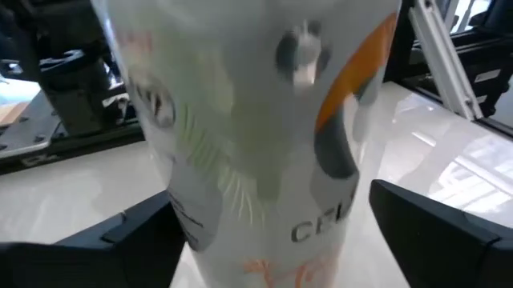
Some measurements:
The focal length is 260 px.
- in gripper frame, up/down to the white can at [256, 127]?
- Up: 1.6 inches
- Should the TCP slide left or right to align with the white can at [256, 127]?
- Left
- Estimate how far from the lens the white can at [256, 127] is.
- Around 2.1 inches
